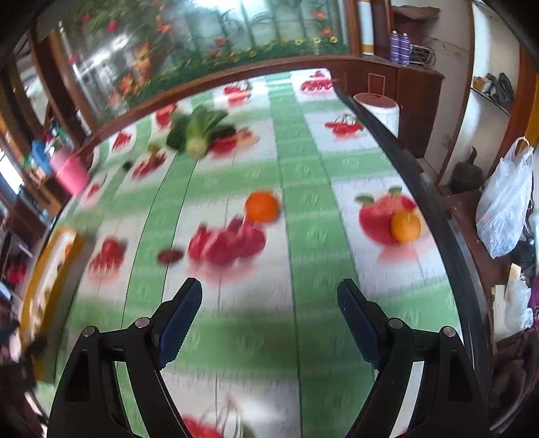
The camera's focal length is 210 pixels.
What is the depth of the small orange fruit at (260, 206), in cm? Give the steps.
True span ≈ 3.5 cm
Endpoints: (244, 206), (279, 206)
Apparent span = 279 - 244 = 35 px
Distance from the camera = focal length × true span / apparent span = 210 × 3.5 / 35 = 21.0 cm
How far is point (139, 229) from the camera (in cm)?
25.3
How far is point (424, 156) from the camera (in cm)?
119.1
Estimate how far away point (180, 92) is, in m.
0.914
